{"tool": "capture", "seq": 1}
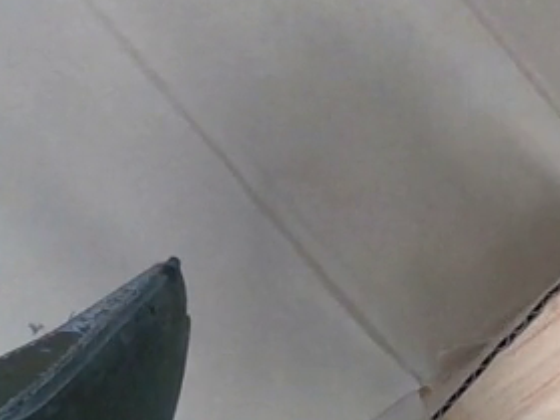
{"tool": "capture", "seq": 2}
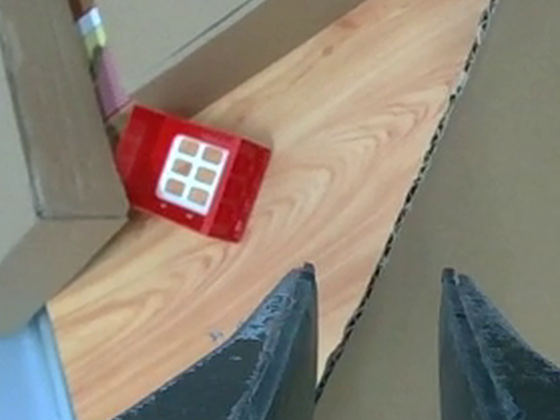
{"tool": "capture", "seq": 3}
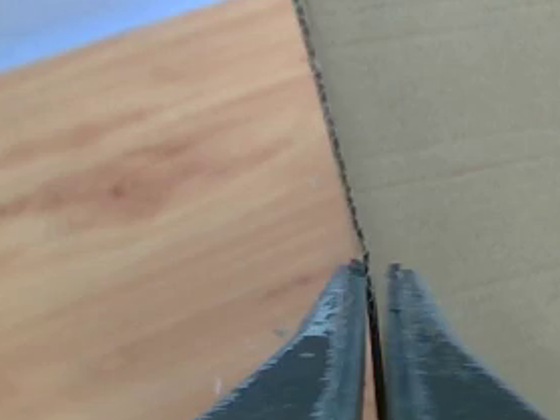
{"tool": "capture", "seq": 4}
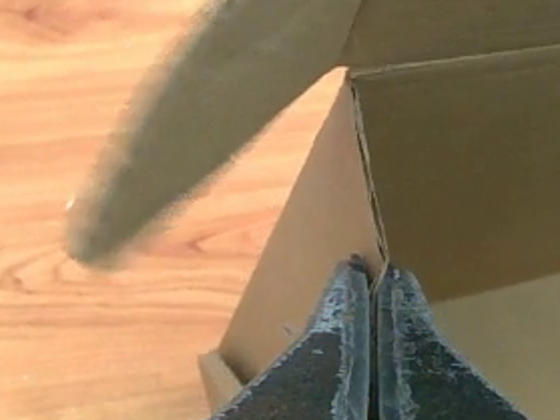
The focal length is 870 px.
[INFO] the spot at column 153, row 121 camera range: 13.2 cm
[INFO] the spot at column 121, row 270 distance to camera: 36.0 cm
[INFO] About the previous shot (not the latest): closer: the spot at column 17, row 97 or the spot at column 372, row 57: The spot at column 372, row 57
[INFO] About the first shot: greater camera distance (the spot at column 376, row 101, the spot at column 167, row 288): The spot at column 376, row 101
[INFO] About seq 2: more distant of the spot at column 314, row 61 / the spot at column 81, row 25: The spot at column 81, row 25
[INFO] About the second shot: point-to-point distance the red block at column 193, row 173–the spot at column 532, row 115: 34.3 cm
